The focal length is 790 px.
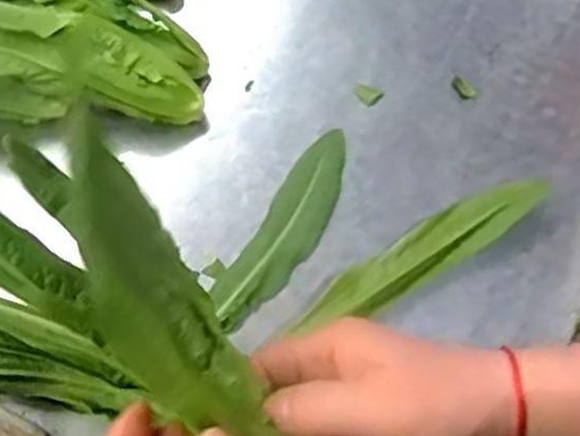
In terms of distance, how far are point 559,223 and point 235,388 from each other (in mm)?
290

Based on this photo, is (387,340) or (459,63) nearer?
(387,340)

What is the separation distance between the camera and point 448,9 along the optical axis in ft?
1.979

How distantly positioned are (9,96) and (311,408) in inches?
11.99

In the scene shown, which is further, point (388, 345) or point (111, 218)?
point (388, 345)

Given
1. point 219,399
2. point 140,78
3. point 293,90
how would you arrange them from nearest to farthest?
point 219,399 < point 140,78 < point 293,90

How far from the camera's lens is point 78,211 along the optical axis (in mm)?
279

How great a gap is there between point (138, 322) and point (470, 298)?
0.272 metres

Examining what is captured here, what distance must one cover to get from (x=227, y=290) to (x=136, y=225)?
18.7cm

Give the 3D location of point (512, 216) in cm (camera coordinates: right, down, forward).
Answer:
(14.0, -0.1, 53.0)

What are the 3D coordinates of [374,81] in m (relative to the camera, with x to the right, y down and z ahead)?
(0.059, -0.097, 0.571)

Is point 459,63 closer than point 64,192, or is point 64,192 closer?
point 64,192

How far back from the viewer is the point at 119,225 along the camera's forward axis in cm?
29.9

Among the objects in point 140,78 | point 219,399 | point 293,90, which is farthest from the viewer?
point 293,90

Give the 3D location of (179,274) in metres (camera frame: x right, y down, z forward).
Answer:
(-0.048, 0.024, 0.338)

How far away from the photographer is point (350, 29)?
0.587m

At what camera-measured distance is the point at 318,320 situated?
1.612 feet

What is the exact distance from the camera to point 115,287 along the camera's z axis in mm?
294

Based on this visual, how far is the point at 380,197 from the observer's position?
0.536 metres

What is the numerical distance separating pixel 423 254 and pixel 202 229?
142mm

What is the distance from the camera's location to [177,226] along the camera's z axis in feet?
1.696

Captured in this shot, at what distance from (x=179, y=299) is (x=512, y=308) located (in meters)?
0.257

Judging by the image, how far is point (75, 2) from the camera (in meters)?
0.511
